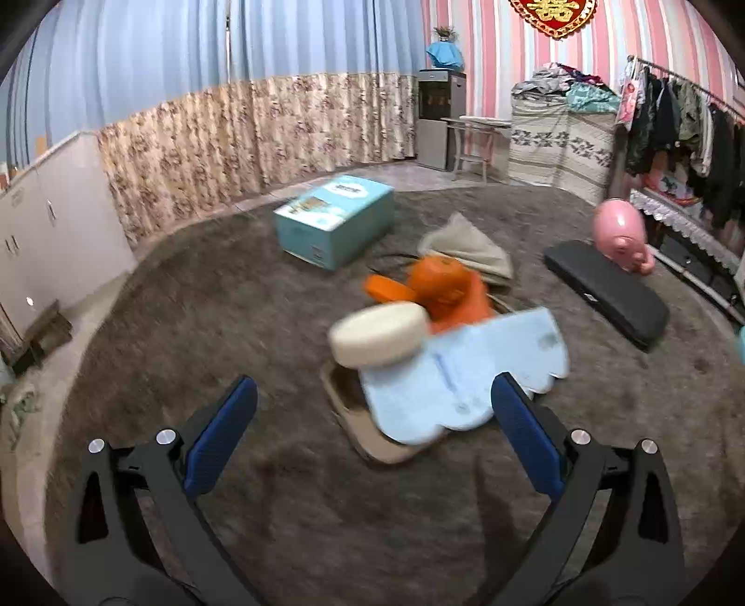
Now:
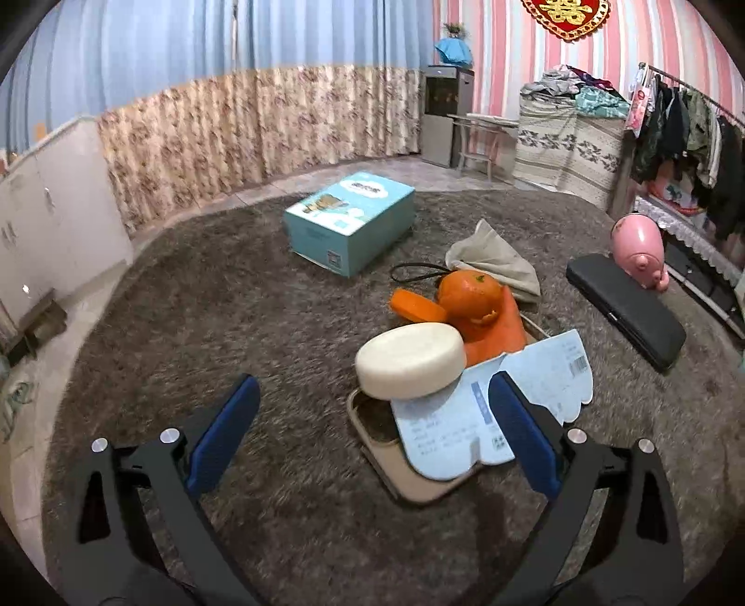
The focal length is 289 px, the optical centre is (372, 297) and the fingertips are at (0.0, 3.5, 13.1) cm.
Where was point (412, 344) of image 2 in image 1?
[377, 319]
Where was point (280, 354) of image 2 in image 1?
[268, 337]
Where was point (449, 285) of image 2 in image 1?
[418, 270]
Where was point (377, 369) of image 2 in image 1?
[346, 341]
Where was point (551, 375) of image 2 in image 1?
[516, 348]
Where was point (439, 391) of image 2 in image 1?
[402, 361]
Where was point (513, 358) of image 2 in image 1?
[477, 332]
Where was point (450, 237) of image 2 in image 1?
[427, 230]
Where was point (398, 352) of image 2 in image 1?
[365, 326]
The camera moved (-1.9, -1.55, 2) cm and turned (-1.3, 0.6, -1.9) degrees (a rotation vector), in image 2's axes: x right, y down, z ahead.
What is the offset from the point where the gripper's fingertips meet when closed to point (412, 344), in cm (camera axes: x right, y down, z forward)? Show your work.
In image 1: (377, 319)
Lens distortion: small
With the camera's turn undone = (377, 319) rotated by (1.3, -0.6, 1.9) degrees = (373, 313)
Disparity in x = 373 - 412 = -39 px
Pixels from centre = 373 - 372 = 1 px
Depth = (focal length · move right - pixels from centre · move ahead) / disparity = (289 · (-1.9) - 1 · 2) / (-39) = (-549.1 - 2) / (-39) = -551.1 / (-39) = 14.1 cm
Right of the camera = (x - centre x) · depth / focal length = (412 - 372) · 14.1 / 289 = 2.0 cm
Down from the camera = (y - centre y) · depth / focal length = (344 - 297) · 14.1 / 289 = 2.3 cm
From the fingertips = (right, down, depth) - fingertips = (2.0, 2.3, 14.1) - (0.0, 3.5, 13.1) = (2.0, -1.2, 1.0) cm
Between the fingers? maybe
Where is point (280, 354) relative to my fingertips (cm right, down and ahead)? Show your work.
In image 1: (268, 337)
Lens distortion: small
With the camera's turn undone = (268, 337) rotated by (1.3, -0.6, 1.9) degrees = (264, 327)
Disparity in y = 327 - 354 = -27 px
Pixels from centre = 327 - 297 = 30 px
Depth = (focal length · move down - pixels from centre · move ahead) / disparity = (289 · (-1.55) - 30 · 2) / (-27) = (-447.95 - 60) / (-27) = -507.95 / (-27) = 18.8 cm
Right of the camera ≈ -6.3 cm
Down from the camera ≈ 3.9 cm
From the fingertips = (right, down, depth) - fingertips = (-6.3, 3.9, 18.8) - (0.0, 3.5, 13.1) = (-6.3, 0.4, 5.7) cm
Between the fingers? no
